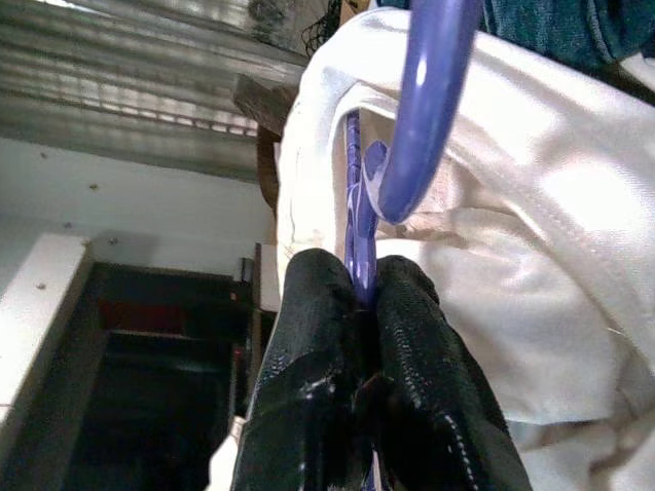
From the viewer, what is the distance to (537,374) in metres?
0.111

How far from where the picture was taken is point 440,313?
74 mm

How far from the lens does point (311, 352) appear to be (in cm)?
6.1

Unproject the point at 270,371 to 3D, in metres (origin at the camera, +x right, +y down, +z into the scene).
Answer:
(-0.009, 0.020, 0.064)

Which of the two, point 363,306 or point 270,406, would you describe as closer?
point 270,406

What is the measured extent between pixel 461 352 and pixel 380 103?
3.67 inches

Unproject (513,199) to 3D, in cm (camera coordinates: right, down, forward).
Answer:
(5.3, -1.3, 11.5)

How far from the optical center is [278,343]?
0.067 meters

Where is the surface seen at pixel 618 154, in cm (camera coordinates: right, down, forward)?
(7.1, -2.2, 9.8)

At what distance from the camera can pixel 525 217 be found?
11.2cm

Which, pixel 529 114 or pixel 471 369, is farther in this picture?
pixel 529 114

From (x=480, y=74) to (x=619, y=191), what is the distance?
0.053 metres

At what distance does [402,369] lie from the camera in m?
0.062

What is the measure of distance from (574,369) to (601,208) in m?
0.043

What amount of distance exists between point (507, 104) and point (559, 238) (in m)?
0.042

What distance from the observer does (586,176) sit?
0.103 metres

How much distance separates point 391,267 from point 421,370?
2.9cm

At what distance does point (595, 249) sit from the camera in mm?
99

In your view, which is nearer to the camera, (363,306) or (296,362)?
(296,362)

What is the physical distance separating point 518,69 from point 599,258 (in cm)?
5.9

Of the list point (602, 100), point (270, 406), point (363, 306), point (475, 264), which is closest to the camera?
point (270, 406)

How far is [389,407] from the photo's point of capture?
2.44 inches

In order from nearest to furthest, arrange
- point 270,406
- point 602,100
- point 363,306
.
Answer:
point 270,406 → point 363,306 → point 602,100
